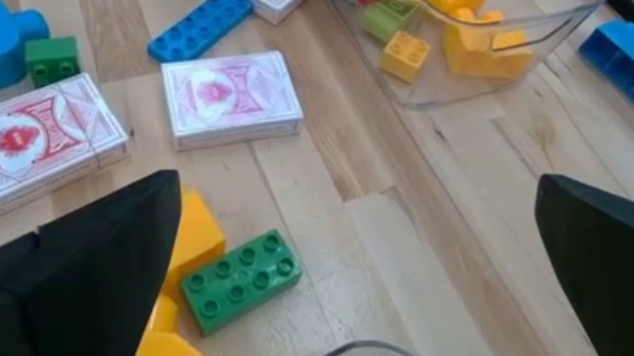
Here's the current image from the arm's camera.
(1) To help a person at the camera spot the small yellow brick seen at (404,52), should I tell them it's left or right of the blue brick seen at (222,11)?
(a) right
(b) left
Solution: (a) right
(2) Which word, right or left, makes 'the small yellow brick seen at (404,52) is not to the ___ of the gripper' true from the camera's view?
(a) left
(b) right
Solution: (a) left
